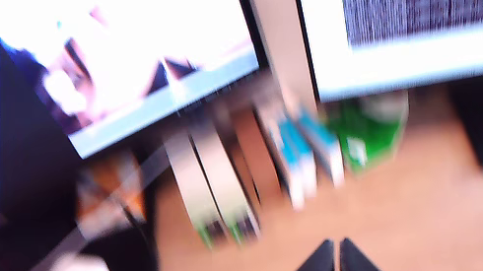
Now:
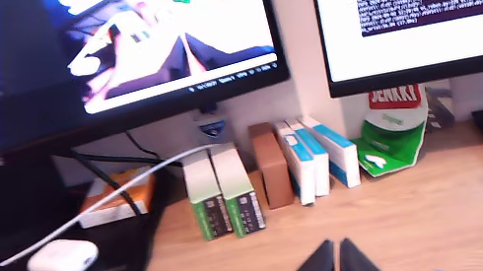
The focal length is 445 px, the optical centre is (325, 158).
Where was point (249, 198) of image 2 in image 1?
[247, 215]
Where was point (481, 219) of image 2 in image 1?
[452, 231]
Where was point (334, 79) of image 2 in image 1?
[321, 92]
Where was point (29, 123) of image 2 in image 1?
[24, 176]
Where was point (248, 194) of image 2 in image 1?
[245, 213]
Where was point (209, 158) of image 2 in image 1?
[196, 154]
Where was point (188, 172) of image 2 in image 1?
[180, 178]
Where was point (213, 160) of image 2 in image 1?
[201, 159]
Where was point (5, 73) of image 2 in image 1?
out of view
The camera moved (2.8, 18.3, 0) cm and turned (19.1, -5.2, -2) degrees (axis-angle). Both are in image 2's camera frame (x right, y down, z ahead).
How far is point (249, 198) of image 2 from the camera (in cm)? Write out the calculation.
Same point in image 1: (247, 215)
Lens distortion: small
With the camera's turn undone = (247, 215) rotated by (-19.1, 5.2, 2) degrees = (278, 375)
Parallax in y = 375 - 198 = 177 px
Pixels from centre = 375 - 158 = 217 px
Depth = (focal length * move down - pixels from centre * move ahead) / parallax = (445 * 18.3 - 217 * 0) / 177 = (8143.5 - 0) / 177 = 8143.5 / 177 = 46.0 cm
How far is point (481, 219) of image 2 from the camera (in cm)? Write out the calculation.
Same point in image 1: (452, 231)
Lens distortion: small
With the camera's turn undone = (452, 231) rotated by (-19.1, 5.2, 2) degrees = (511, 411)
Parallax in y = 411 - 219 = 192 px
Pixels from centre = 411 - 158 = 253 px
Depth = (focal length * move down - pixels from centre * move ahead) / parallax = (445 * 18.3 - 253 * 0) / 192 = (8143.5 - 0) / 192 = 8143.5 / 192 = 42.4 cm
